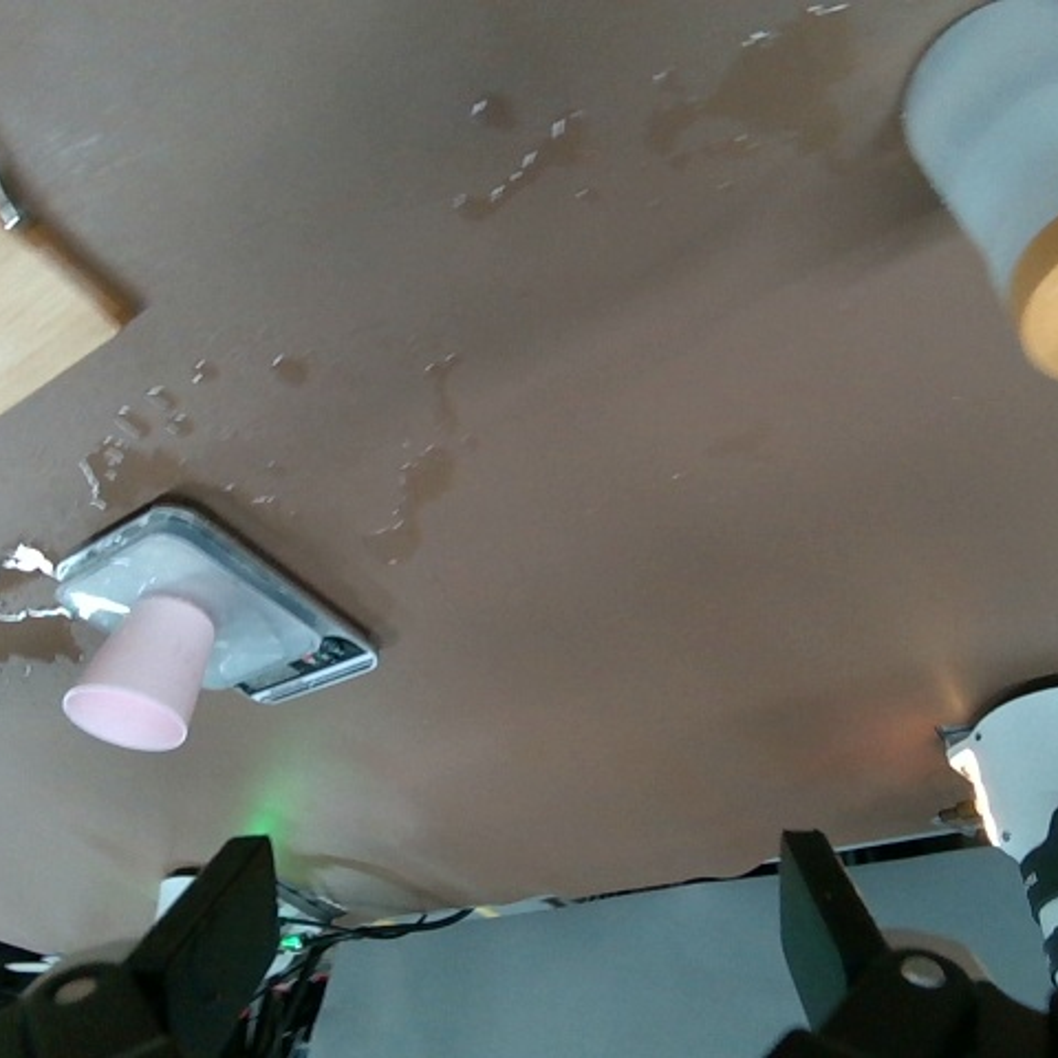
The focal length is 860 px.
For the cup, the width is 6.7 cm.
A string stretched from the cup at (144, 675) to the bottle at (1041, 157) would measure 54.0 cm.
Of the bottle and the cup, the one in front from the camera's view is the bottle.
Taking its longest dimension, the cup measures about 10.4 cm.
